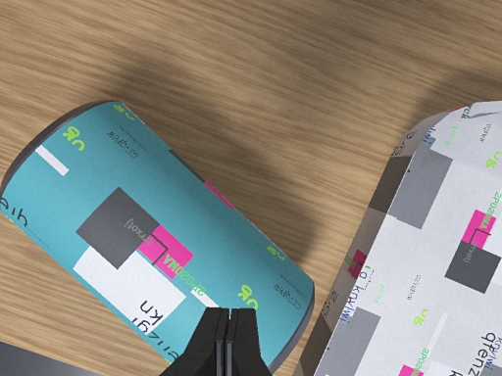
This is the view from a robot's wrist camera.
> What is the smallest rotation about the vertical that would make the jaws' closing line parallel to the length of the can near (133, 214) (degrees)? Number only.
42
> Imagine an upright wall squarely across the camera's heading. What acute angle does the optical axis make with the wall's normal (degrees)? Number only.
87
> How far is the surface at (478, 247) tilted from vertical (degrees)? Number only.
90
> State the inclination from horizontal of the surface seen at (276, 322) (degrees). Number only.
29
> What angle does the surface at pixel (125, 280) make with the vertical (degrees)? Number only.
73
